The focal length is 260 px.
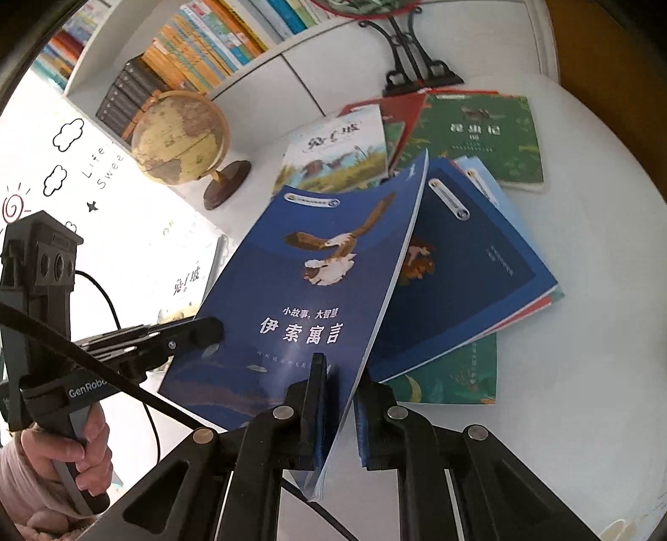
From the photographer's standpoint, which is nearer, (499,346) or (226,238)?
(499,346)

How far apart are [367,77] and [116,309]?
0.923m

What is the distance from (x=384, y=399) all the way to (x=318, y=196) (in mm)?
210

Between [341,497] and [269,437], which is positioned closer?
[269,437]

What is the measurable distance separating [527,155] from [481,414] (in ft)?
0.873

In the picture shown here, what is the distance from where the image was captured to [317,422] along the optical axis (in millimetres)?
73

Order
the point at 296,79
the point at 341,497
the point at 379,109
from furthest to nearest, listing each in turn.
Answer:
the point at 296,79, the point at 379,109, the point at 341,497

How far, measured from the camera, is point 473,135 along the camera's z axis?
25.9 centimetres

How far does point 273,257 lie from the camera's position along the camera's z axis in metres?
0.210

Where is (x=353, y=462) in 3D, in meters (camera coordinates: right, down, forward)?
(0.015, 0.143, 0.155)

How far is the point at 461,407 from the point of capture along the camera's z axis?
0.473 ft

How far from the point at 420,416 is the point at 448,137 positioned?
0.320 metres

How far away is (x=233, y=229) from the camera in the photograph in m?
0.408

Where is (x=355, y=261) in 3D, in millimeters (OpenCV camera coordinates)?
(15, -6, 178)

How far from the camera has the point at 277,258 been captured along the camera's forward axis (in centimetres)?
21.0

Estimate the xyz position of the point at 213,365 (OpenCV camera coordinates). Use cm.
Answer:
(-8.0, 6.2, 15.2)

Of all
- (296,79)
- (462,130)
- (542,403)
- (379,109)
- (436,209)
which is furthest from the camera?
(296,79)

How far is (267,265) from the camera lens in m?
0.205

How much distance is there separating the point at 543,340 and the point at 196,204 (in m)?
0.710

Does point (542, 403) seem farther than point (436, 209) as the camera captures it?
No

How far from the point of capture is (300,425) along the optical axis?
72 mm

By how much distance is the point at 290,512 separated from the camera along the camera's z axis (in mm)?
148

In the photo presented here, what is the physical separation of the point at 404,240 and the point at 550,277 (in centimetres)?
11.2
